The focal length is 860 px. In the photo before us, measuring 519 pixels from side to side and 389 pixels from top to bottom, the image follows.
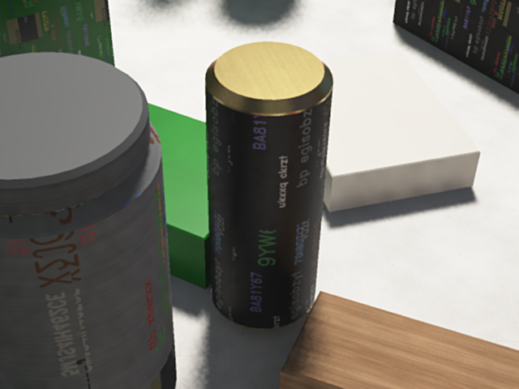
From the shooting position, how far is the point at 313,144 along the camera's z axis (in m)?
0.35

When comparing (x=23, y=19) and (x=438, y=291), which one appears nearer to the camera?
(x=438, y=291)

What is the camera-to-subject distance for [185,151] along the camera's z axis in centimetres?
47.1

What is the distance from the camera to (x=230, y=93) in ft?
1.11

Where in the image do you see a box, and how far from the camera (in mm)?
(390, 136), 501 mm

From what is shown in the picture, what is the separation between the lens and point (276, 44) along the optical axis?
36.8 cm

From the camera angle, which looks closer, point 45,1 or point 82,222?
point 82,222

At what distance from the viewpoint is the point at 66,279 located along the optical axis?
28.9 centimetres

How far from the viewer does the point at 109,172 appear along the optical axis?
27.8 cm

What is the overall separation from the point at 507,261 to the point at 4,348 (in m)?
0.27

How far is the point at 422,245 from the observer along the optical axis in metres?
0.47

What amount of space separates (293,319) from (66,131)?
0.17 metres

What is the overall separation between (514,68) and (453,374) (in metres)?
0.28

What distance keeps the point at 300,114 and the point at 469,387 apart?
0.13 m

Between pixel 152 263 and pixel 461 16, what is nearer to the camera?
pixel 152 263

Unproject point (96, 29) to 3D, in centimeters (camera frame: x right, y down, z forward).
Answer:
(-10.8, -10.9, 56.7)

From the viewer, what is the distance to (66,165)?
27.1 centimetres

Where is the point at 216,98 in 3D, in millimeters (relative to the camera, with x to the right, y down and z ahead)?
(-17, -38, 343)
